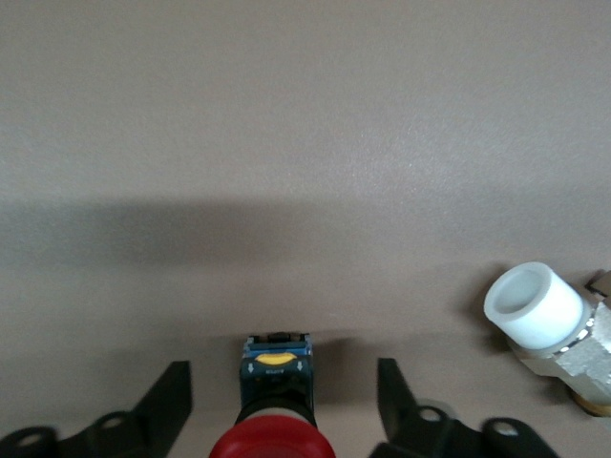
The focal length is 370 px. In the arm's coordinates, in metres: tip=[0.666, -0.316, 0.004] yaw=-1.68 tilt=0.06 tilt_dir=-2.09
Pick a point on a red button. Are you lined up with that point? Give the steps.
Red button: at (268, 436)
Going straight down, the gripper lands at: (285, 372)
Error right in the picture ≈ -0.003 m
Error up in the picture ≈ 0.010 m (measured in the arm's xy plane; from this camera angle, the point appears below the landing spot)
Picture right, in the arm's axes = (cos(yaw), sin(yaw)) = (cos(-1.68), sin(-1.68)) = (-0.109, -0.994)
Picture up, in the arm's axes = (-sin(yaw), cos(yaw)) = (0.994, -0.109)
Move = error right · picture right + error up · picture up = -0.003 · (-0.109, -0.994) + 0.010 · (0.994, -0.109) = (0.010, 0.002) m
Target = tip + move = (0.666, -0.316) + (0.010, 0.002) = (0.676, -0.314) m
Length of the move = √(0.010² + 0.002²) = 0.010 m
Lined up (within 0.02 m)? 0.010 < 0.02, so yes
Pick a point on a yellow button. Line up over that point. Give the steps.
Yellow button: at (268, 358)
Going straight down, the gripper lands at: (285, 372)
Error right in the picture ≈ -0.006 m
Error up in the picture ≈ 0.013 m
Picture right, in the arm's axes = (cos(yaw), sin(yaw)) = (cos(-1.68), sin(-1.68)) = (-0.109, -0.994)
Picture up, in the arm's axes = (-sin(yaw), cos(yaw)) = (0.994, -0.109)
Move = error right · picture right + error up · picture up = -0.006 · (-0.109, -0.994) + 0.013 · (0.994, -0.109) = (0.014, 0.005) m
Target = tip + move = (0.666, -0.316) + (0.014, 0.005) = (0.680, -0.311) m
Length of the move = √(0.014² + 0.005²) = 0.015 m
Already lined up (within 0.02 m)? 0.015 < 0.02, so yes
